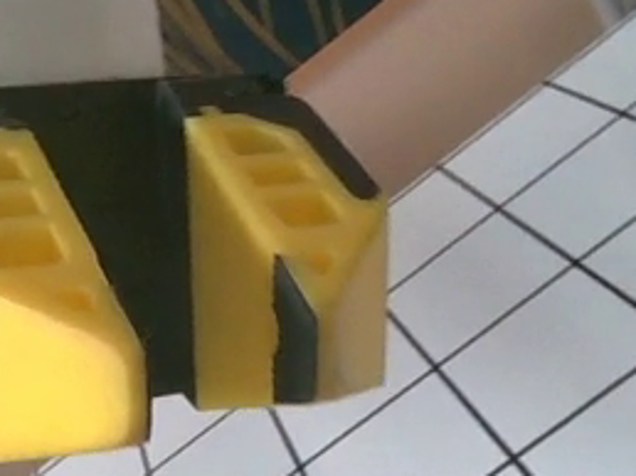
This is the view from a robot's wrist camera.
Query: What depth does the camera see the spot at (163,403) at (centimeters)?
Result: around 72.8 centimeters
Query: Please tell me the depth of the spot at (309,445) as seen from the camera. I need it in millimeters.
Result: around 594 millimeters
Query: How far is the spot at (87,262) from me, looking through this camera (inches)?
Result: around 5.4 inches
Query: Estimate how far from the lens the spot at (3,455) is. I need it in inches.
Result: around 5.3 inches
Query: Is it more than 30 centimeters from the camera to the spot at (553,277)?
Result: yes
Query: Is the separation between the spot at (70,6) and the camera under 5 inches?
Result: no
